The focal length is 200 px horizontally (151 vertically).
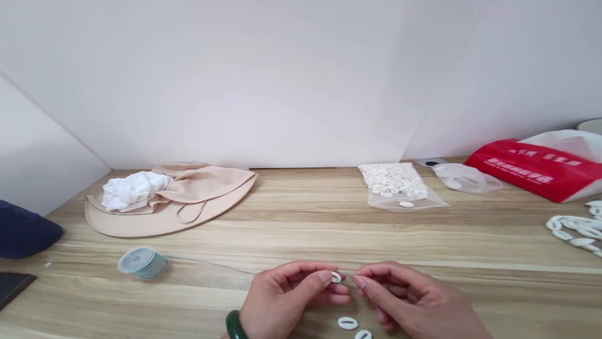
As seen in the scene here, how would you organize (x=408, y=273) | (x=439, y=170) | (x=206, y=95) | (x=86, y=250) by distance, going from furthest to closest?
(x=206, y=95) → (x=439, y=170) → (x=86, y=250) → (x=408, y=273)

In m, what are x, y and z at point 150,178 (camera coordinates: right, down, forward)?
(-0.331, 0.023, 0.382)

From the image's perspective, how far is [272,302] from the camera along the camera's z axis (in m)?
0.159

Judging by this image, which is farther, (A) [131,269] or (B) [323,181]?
(B) [323,181]

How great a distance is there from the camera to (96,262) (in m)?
0.247

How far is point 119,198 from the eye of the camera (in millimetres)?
330

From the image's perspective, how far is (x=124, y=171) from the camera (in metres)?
0.561

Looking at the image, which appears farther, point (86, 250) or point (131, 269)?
point (86, 250)

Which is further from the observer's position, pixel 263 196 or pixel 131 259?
pixel 263 196

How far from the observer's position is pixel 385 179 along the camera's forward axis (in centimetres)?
40.9

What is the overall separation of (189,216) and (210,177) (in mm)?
131

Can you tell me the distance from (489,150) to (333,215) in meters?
0.346

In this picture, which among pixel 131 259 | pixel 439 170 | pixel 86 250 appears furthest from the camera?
pixel 439 170

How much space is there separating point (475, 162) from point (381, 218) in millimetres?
264

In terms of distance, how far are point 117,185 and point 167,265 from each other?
9.64 inches

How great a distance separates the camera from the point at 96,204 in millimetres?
366

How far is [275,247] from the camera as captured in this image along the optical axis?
0.282 m

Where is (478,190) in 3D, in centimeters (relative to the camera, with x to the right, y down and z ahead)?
(30.3, 5.3, 39.4)

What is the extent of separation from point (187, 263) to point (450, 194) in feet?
1.544

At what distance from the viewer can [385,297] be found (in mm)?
175

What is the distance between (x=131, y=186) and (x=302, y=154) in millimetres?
1004

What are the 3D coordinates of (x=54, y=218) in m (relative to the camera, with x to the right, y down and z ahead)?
(-0.557, 0.141, 0.340)

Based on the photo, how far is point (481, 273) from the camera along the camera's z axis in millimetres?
259
